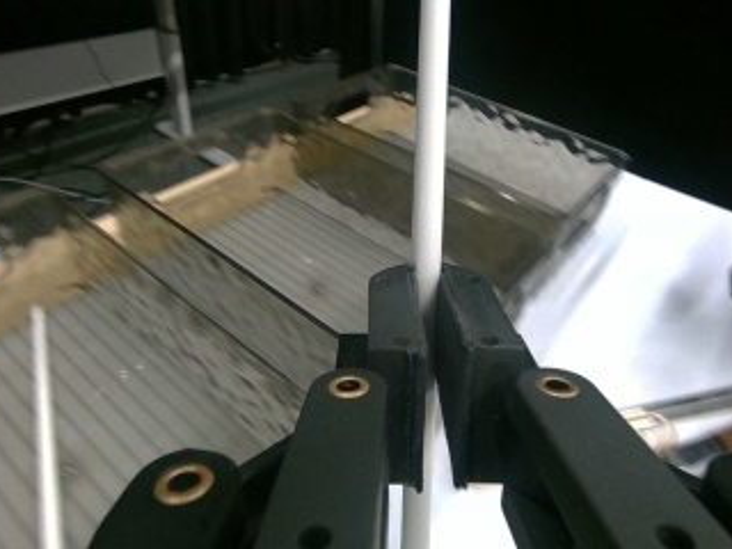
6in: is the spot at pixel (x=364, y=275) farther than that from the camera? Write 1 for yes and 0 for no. 1
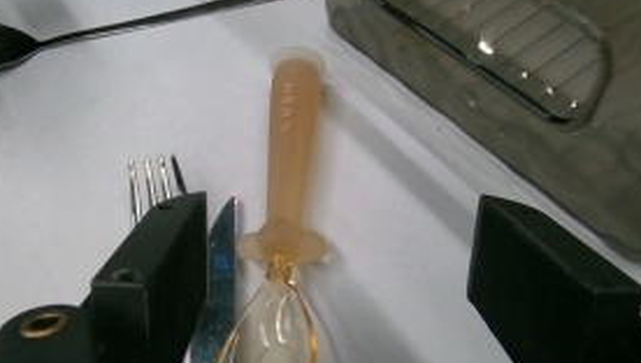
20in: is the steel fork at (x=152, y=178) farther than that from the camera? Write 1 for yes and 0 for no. 0
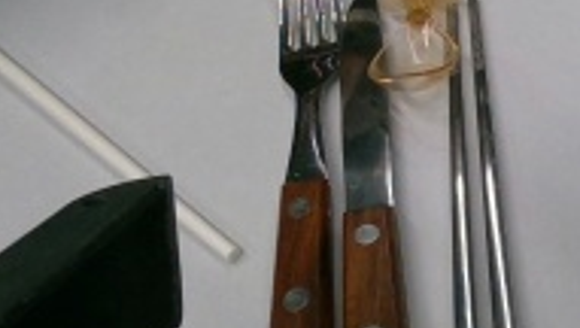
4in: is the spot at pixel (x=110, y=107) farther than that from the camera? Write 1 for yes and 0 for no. 1
